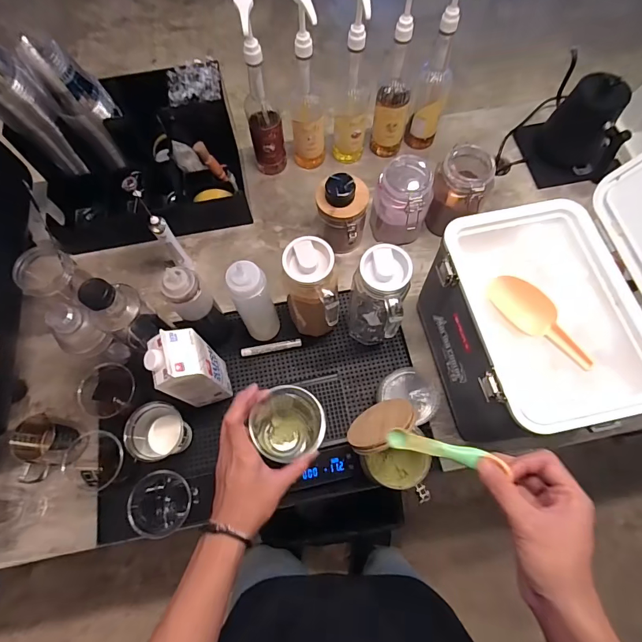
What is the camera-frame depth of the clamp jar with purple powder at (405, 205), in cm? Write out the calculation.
Opposite edges: (410, 154), (394, 244)
Actual size parallel to the image plane ≈ 18.7 cm
Size in the image = sqrt((410 - 394)^2 + (244 - 154)^2) = 91 px
Focal length ≈ 400 px
Depth = focal length * actual size / size in the image = 400 * 18.7 / 91 = 82.2 cm
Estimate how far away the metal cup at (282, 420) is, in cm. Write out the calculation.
Opposite edges: (285, 385), (285, 465)
Actual size parallel to the image plane ≈ 10.6 cm
Size in the image = 465 - 385 = 80 px
Depth = focal length * actual size / size in the image = 400 * 10.6 / 80 = 53.0 cm
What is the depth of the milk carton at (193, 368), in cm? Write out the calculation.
Opposite edges: (144, 366), (226, 367)
Actual size parallel to the image plane ≈ 13.3 cm
Size in the image = sqrt((226 - 144)^2 + (367 - 366)^2) = 82 px
Depth = focal length * actual size / size in the image = 400 * 13.3 / 82 = 64.9 cm
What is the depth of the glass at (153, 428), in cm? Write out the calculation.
Opposite edges: (123, 433), (192, 433)
Actual size parallel to the image plane ≈ 11.9 cm
Size in the image = 192 - 123 = 69 px
Depth = focal length * actual size / size in the image = 400 * 11.9 / 69 = 69.0 cm
